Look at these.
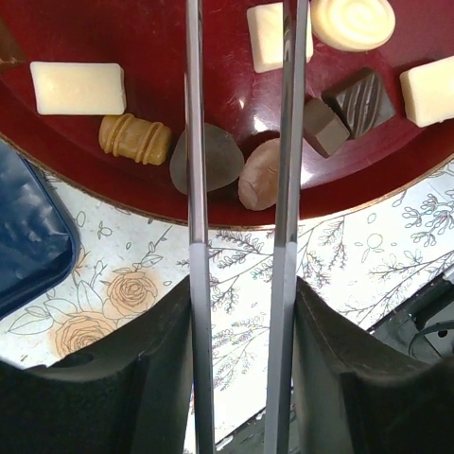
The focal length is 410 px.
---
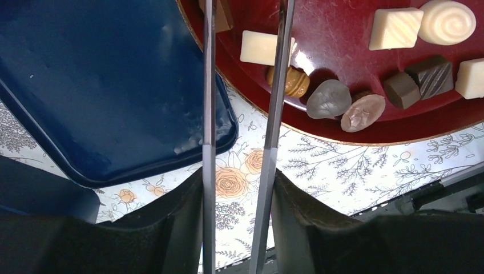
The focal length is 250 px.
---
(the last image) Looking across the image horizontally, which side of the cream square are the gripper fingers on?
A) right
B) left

B) left

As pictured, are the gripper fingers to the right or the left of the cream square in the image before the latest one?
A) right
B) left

B) left

